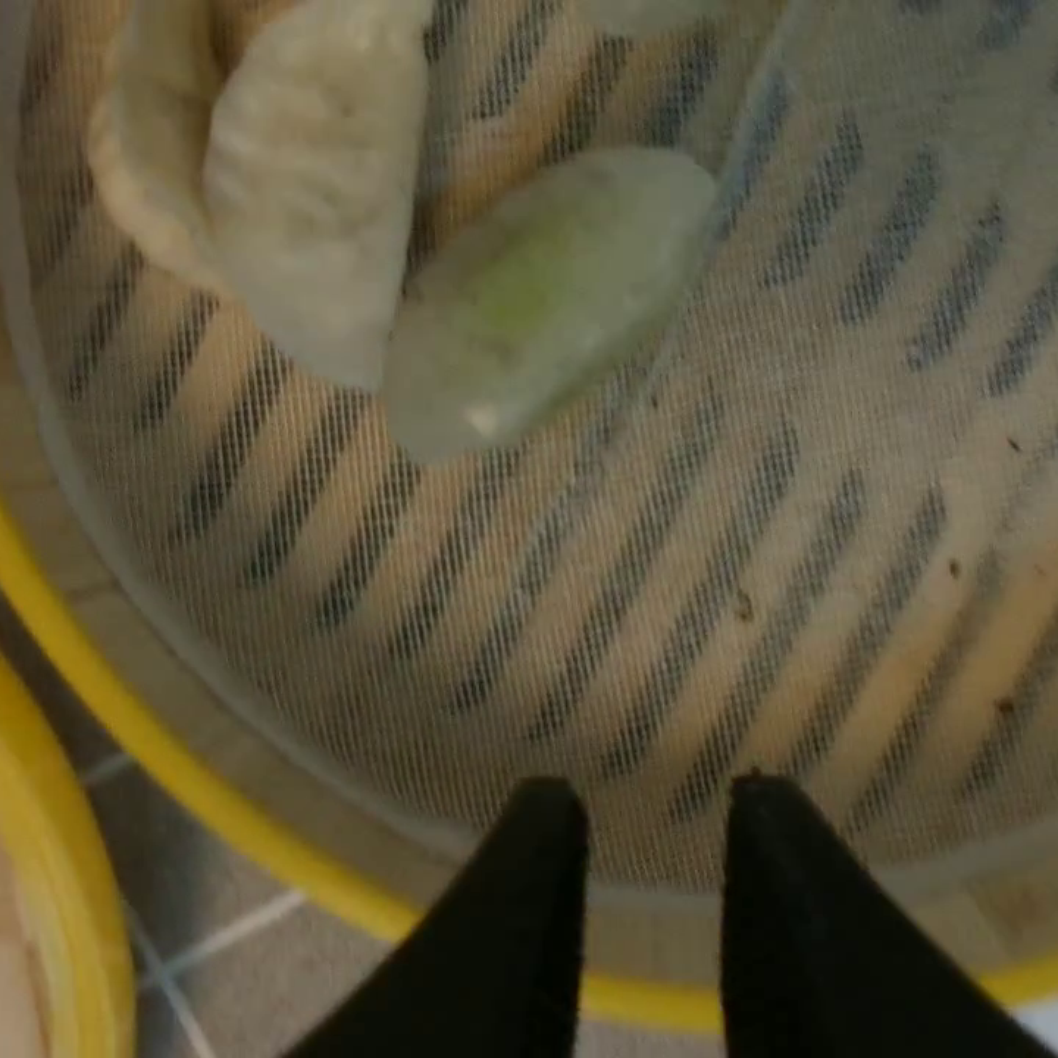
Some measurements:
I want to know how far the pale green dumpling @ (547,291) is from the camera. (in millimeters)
It's 205 millimeters away.
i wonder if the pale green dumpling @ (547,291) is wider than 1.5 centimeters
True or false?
True.
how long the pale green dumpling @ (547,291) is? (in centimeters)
Roughly 6.3 centimeters at its longest.
